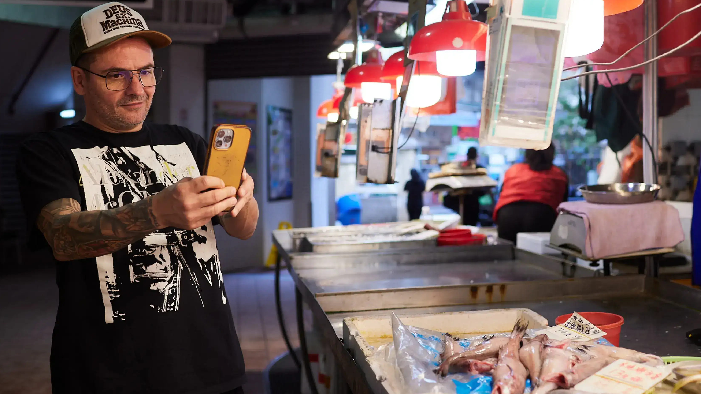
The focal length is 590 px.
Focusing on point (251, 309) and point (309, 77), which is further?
point (309, 77)

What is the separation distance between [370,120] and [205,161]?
6.52 ft

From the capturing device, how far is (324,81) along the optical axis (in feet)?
33.8

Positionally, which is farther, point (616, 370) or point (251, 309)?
point (251, 309)

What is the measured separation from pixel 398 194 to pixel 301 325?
1017 centimetres

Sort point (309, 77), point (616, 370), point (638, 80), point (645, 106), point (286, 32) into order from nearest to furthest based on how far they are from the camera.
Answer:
point (616, 370) → point (645, 106) → point (638, 80) → point (286, 32) → point (309, 77)

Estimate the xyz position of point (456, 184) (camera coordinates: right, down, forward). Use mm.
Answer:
(900, -102, 4942)

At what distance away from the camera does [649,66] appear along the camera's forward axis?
116 inches

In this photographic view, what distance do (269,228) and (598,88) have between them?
5839 mm

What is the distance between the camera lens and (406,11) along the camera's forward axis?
3966 mm

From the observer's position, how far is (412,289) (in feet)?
7.30

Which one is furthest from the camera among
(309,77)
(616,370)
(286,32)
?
(309,77)

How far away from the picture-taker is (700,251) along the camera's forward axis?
291 cm

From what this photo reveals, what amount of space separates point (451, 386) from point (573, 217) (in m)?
1.78

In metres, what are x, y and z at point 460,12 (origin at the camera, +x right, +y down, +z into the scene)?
(0.37, -0.62, 1.97)

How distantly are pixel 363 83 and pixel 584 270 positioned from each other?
1506mm

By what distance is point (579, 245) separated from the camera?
2.68 metres

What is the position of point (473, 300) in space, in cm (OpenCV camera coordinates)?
(48, 41, 229)

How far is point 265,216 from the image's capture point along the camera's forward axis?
9.18 metres

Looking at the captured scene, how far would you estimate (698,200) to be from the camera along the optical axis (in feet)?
9.64

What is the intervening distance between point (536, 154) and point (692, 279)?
212cm

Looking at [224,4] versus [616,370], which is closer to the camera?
[616,370]

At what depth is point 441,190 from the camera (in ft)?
17.4
